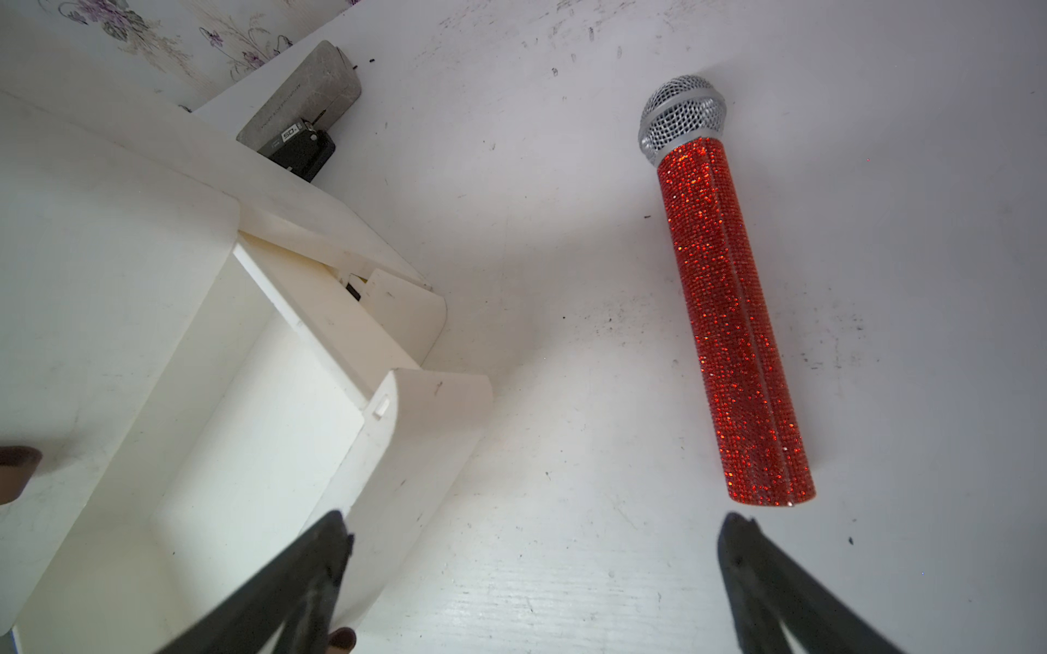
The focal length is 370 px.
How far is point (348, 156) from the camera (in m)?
0.397
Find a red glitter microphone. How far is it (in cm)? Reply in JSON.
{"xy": [685, 112], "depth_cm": 21.3}
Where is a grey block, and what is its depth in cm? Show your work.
Position in the image: (322, 87)
Edge pixels: (279, 87), (327, 130)
Span in pixels = sqrt((327 - 279)**2 + (130 - 87)**2) = 64 px
True span ~ 6.8 cm
Depth = focal length * true span / span in pixels = 370 * 6.8 / 64 = 39.3 cm
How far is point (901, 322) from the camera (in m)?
0.195
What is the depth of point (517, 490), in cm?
25.9
